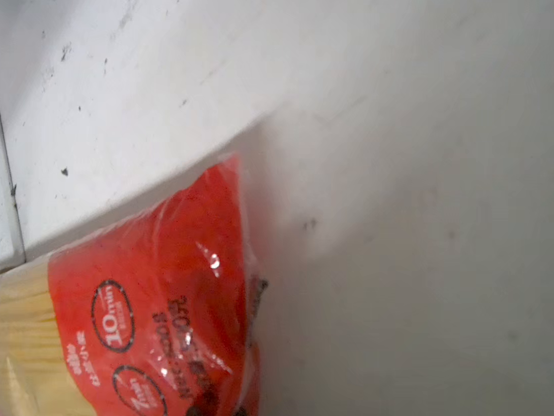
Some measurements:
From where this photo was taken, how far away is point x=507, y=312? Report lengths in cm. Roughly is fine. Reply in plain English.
Point x=507, y=312 lies at roughly 7 centimetres from the camera.
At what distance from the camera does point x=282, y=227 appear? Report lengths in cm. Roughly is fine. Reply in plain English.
From where the picture was taken, point x=282, y=227 is about 10 centimetres away.
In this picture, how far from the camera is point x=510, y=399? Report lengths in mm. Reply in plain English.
Relative to the camera, point x=510, y=399 sits at a depth of 74 millimetres.
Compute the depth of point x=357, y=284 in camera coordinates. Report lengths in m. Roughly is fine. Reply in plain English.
Seen from the camera, point x=357, y=284 lies at a depth of 0.09 metres.
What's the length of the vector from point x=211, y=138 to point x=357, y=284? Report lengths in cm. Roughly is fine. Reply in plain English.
Straight-line distance, point x=211, y=138 to point x=357, y=284: 6 centimetres.
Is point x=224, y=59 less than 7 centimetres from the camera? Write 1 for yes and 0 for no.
0
